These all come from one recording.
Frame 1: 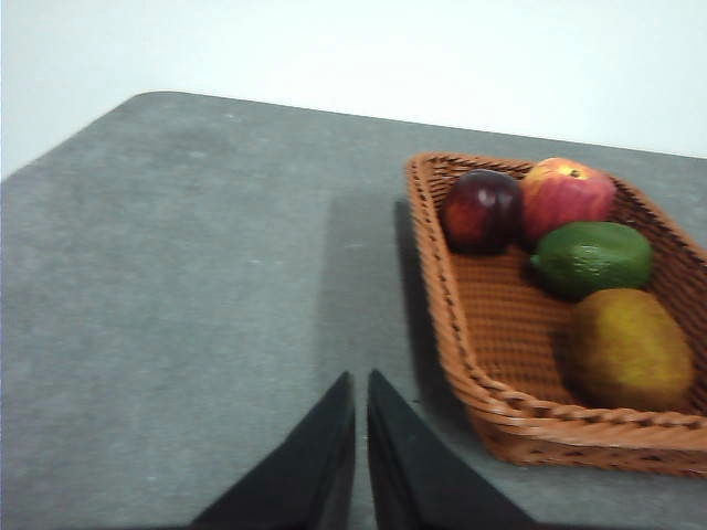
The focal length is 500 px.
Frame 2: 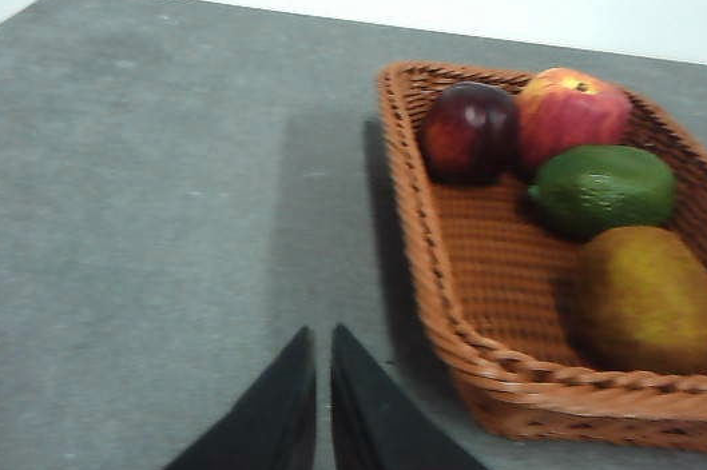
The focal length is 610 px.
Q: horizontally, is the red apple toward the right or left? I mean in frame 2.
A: Right
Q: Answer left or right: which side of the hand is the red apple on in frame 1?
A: Right
